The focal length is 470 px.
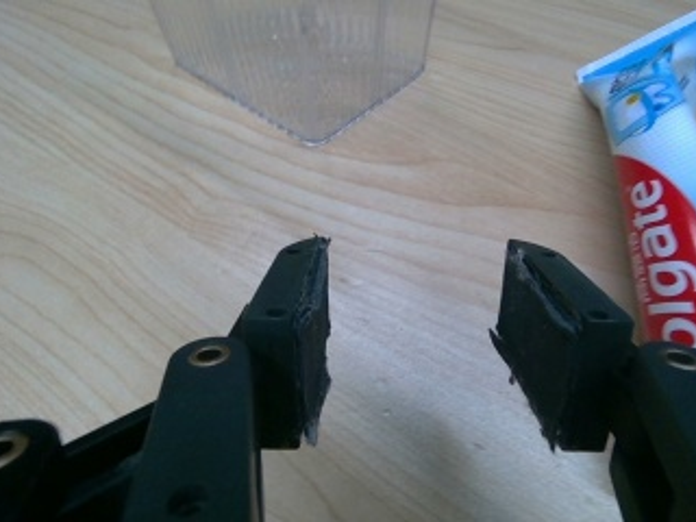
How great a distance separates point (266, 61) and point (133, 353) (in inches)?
4.44

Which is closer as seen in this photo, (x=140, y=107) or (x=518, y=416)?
(x=518, y=416)

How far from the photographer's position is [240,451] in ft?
0.175

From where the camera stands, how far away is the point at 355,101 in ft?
0.647

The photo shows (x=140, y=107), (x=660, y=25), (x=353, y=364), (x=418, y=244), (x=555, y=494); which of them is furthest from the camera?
(x=660, y=25)

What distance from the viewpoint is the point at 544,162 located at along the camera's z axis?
18.9 cm

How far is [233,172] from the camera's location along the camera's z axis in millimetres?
192

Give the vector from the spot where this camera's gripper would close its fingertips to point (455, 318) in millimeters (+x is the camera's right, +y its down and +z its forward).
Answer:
(19, 12, 38)

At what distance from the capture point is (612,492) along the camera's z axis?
0.391 feet

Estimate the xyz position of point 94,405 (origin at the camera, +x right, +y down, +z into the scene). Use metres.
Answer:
(-0.072, 0.041, 0.140)

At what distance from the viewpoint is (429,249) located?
0.544ft

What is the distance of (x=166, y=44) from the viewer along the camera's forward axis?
0.246 metres

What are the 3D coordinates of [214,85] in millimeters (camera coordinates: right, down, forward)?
(-61, -81, 222)

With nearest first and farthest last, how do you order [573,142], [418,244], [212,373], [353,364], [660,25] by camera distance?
[212,373] < [353,364] < [418,244] < [573,142] < [660,25]

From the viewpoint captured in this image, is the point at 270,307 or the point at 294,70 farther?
the point at 294,70

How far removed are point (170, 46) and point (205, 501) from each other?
22.8 centimetres

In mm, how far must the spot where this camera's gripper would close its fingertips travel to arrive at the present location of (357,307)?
45

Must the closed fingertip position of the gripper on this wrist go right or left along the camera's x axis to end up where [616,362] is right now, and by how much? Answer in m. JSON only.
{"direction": "right", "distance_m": 0.025}

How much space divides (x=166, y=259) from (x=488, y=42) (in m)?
0.192

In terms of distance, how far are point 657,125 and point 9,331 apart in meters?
0.217

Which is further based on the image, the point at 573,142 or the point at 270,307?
the point at 573,142

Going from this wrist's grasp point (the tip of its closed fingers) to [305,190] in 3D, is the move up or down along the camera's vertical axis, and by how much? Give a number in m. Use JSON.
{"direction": "up", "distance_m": 0.034}

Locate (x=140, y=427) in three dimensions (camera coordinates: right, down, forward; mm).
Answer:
(-29, 24, 69)

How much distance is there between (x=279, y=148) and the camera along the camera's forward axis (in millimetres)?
199

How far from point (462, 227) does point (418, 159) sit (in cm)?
3.8

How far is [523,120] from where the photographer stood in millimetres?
204

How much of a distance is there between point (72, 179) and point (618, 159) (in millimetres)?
205
